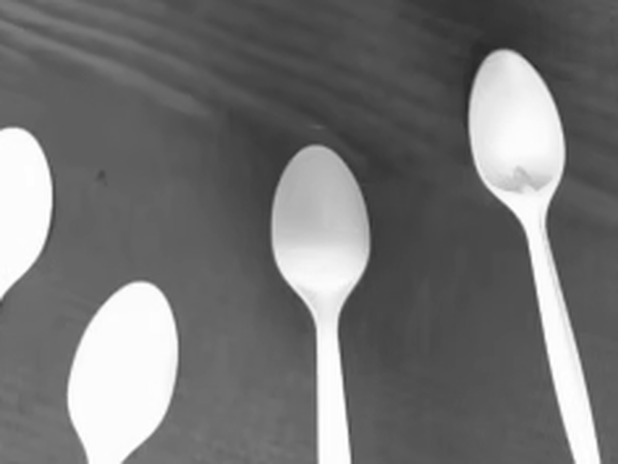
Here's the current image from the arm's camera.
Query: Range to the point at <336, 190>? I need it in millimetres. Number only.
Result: 329
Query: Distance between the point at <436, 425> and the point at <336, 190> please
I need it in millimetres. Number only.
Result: 97
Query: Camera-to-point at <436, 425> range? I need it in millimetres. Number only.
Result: 315
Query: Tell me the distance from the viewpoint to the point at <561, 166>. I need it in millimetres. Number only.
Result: 331
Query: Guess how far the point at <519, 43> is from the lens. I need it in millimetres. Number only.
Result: 349
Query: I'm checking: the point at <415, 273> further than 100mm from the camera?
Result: yes
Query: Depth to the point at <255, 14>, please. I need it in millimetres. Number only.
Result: 348
